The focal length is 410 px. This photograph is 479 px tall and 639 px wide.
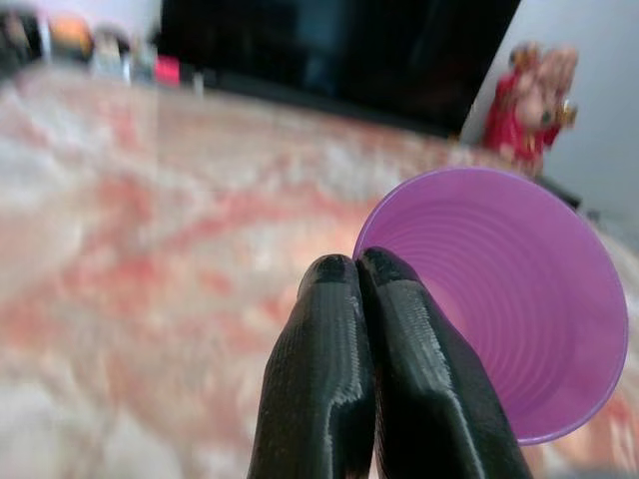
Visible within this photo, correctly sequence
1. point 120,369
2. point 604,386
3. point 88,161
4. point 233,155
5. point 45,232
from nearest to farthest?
point 604,386, point 120,369, point 45,232, point 88,161, point 233,155

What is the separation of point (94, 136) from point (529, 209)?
1.479 feet

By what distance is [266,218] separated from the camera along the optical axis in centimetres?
38.2

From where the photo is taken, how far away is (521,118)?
1.325 metres

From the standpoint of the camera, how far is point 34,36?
1.110 meters

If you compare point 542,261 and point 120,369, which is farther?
point 120,369

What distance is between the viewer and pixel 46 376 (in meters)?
0.198

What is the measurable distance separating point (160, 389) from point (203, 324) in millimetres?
51

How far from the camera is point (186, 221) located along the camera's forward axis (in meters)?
0.344

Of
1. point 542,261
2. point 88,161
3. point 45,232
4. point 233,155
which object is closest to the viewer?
point 542,261

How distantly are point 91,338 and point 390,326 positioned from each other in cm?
21.3

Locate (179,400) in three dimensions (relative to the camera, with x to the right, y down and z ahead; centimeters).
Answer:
(-7.2, 8.1, 20.5)

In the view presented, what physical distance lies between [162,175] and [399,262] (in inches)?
14.52

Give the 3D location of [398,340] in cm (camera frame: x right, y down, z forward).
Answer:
(1.2, 1.6, 6.3)

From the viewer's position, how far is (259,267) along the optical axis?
0.314 metres

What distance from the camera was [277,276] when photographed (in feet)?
1.019

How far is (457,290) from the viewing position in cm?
16.2

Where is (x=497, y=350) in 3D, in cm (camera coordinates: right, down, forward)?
(6.3, 3.9, 14.5)

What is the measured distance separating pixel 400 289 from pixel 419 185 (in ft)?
0.197

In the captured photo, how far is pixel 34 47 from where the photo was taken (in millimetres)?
1121

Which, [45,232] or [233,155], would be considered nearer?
[45,232]

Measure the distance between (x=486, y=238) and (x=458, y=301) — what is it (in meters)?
0.032

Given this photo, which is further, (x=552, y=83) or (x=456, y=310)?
(x=552, y=83)
